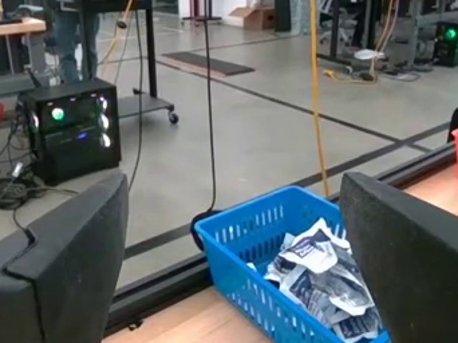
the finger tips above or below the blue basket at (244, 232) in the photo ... Above
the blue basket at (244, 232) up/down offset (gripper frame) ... Down 6.2 inches
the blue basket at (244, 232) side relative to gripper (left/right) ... Right
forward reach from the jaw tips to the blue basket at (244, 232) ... 7.9 inches
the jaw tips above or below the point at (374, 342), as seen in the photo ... Above
